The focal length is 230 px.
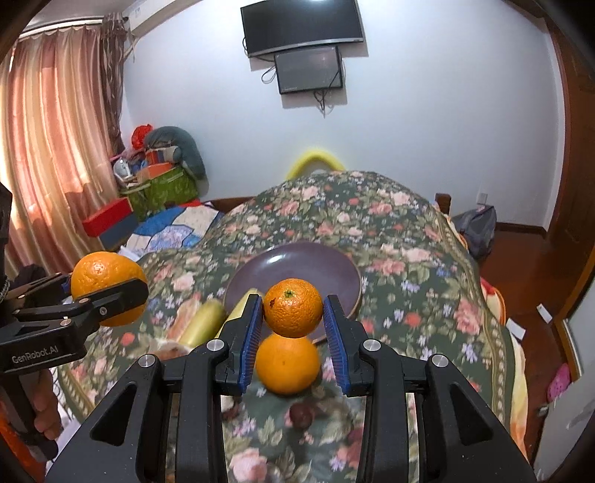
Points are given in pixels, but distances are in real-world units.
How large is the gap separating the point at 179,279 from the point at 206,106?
1.534 m

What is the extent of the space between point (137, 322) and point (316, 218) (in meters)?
0.456

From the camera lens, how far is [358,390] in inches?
2.49

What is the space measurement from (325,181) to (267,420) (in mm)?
626

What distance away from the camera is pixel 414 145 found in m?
1.206

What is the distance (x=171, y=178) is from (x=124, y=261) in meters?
1.618

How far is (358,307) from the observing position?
0.279 metres

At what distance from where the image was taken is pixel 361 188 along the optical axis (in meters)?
0.631

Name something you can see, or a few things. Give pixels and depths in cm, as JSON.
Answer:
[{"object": "small mandarin", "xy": [293, 307], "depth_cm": 10.8}, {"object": "dark small fruit", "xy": [301, 415], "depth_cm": 16.4}, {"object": "empty purple plate", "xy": [316, 260], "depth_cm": 35.5}, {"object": "floral cloth", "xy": [409, 268], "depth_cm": 32.7}]

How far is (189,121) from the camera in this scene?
1464 mm

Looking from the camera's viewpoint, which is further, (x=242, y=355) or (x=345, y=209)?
(x=345, y=209)

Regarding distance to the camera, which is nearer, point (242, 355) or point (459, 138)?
point (242, 355)

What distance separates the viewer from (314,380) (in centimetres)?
20.4

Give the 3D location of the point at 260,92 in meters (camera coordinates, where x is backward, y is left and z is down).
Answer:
(-1.259, 0.201, -1.012)

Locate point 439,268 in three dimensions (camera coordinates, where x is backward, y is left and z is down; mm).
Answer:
(-317, -242, 35)

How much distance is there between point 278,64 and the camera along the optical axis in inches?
41.94

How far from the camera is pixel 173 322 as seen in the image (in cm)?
29.6

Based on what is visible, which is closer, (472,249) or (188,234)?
(188,234)
